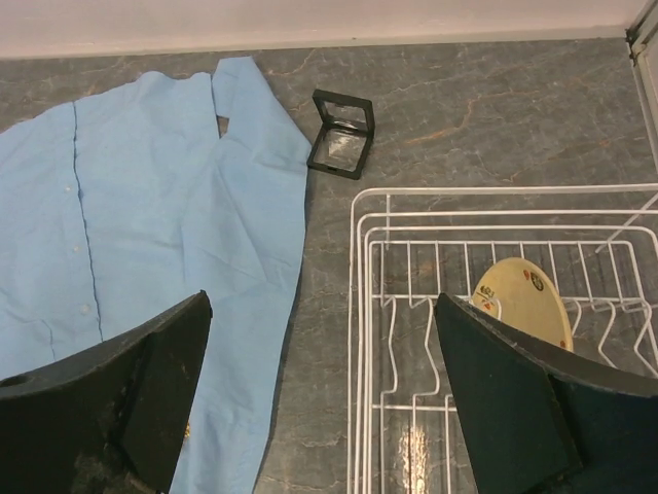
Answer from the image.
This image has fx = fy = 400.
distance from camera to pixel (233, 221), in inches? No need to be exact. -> 19 in
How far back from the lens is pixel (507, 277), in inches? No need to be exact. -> 14 in
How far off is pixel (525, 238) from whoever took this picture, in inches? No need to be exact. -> 18 in
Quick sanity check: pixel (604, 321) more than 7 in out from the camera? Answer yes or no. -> yes
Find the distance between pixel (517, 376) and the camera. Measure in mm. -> 87 mm
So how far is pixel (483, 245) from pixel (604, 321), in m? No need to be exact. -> 0.14 m
